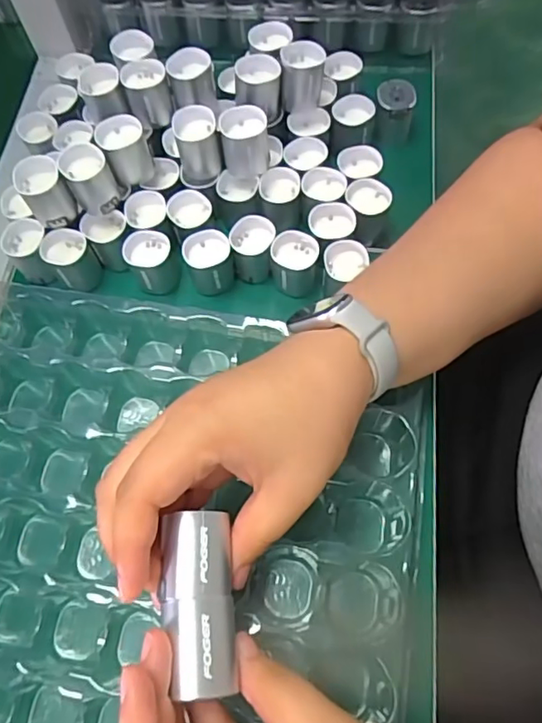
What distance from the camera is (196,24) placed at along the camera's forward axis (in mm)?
460

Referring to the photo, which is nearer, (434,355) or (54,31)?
(434,355)

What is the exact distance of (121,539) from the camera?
0.216m

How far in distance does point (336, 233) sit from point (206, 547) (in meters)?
0.235

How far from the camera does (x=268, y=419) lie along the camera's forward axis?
23.3 cm

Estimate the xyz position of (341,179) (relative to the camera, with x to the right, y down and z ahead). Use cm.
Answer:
(4.9, -12.5, 38.5)

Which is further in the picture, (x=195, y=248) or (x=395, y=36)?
(x=395, y=36)

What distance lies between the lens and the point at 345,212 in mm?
373

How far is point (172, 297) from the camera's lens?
0.387m

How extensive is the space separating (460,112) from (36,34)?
125.1cm

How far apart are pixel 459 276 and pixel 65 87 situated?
336 mm

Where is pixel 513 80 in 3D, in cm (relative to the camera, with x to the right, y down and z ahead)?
(64.0, -74.3, 148.0)

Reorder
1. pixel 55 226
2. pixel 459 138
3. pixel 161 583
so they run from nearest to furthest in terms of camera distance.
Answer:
pixel 161 583, pixel 55 226, pixel 459 138

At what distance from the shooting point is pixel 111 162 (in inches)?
14.21

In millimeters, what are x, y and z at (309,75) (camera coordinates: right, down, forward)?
(26, -192, 377)

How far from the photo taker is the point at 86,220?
0.377 metres

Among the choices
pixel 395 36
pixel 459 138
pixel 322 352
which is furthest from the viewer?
pixel 459 138

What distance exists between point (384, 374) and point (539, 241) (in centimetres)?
12.2

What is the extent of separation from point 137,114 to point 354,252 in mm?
181

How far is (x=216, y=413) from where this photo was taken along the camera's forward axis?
229 millimetres

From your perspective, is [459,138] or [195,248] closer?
[195,248]

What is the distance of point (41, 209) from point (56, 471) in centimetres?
16.4

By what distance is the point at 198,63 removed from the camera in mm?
391
